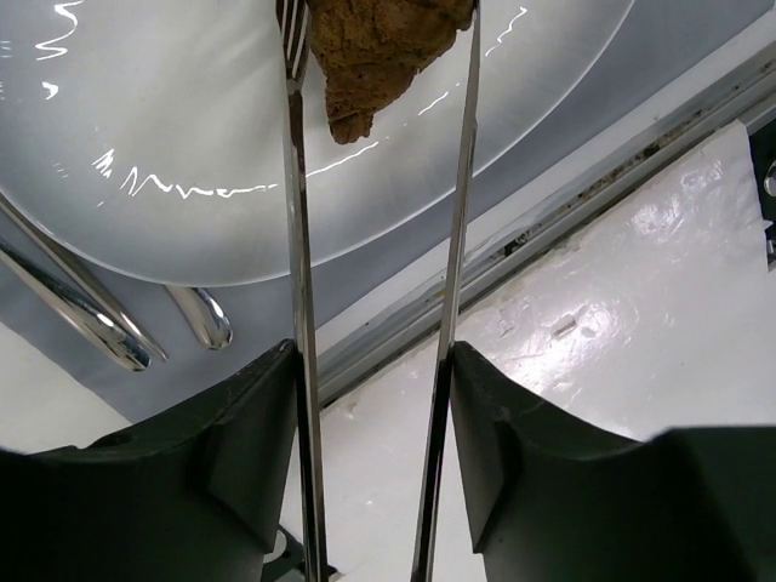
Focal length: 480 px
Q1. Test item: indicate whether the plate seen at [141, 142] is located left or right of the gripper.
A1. left

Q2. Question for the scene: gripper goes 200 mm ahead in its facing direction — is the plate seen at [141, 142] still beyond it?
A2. no

